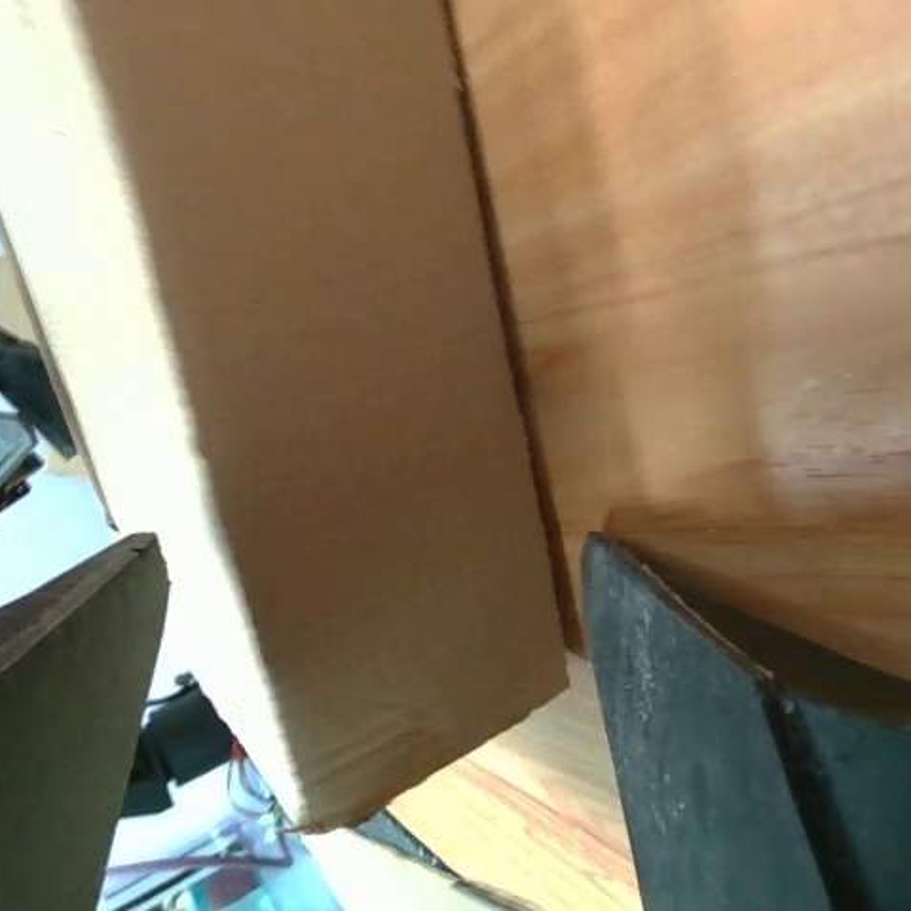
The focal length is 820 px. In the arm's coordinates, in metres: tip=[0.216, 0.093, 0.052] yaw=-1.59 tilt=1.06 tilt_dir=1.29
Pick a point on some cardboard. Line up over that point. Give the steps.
Cardboard: at (223, 143)
Where the gripper would land: (340, 549)
Error right in the picture ≈ -0.023 m
Error up in the picture ≈ 0.068 m
Picture right, in the arm's axes = (cos(yaw), sin(yaw)) = (cos(-1.59), sin(-1.59)) = (-0.019, -1.000)
Picture up, in the arm's axes = (-sin(yaw), cos(yaw)) = (1.000, -0.019)
Move = error right × picture right + error up × picture up = -0.023 × (-0.019, -1.000) + 0.068 × (1.000, -0.019) = (0.068, 0.022) m
Target = tip + move = (0.216, 0.093) + (0.068, 0.022) = (0.284, 0.115) m
Distance to move = √(0.068² + 0.022²) = 0.071 m
Lined up already (within 0.02 m)? 0.071 ≥ 0.02, so no
